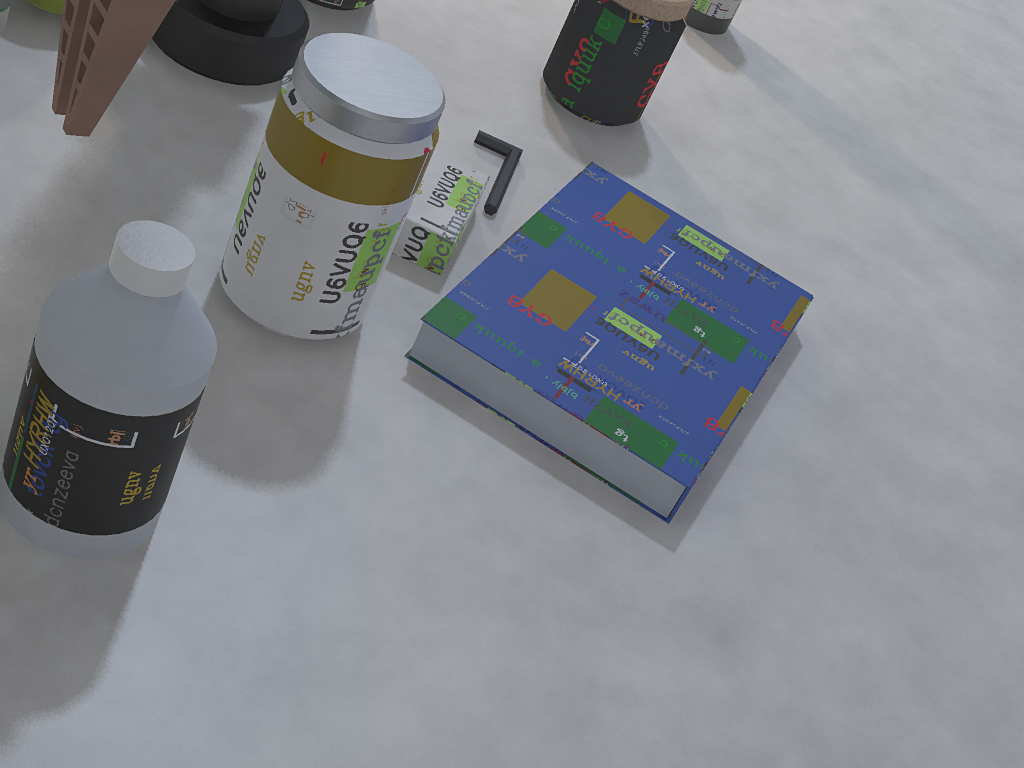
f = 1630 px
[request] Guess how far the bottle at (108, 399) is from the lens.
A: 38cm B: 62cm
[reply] B
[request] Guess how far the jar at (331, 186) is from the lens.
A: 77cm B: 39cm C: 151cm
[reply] A
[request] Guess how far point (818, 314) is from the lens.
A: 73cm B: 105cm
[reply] B
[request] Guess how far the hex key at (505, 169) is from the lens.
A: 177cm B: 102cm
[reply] B
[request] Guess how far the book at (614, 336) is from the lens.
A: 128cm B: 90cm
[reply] B
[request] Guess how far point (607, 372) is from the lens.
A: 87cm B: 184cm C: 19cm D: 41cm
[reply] A
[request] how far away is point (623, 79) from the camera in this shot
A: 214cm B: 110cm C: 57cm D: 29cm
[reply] B
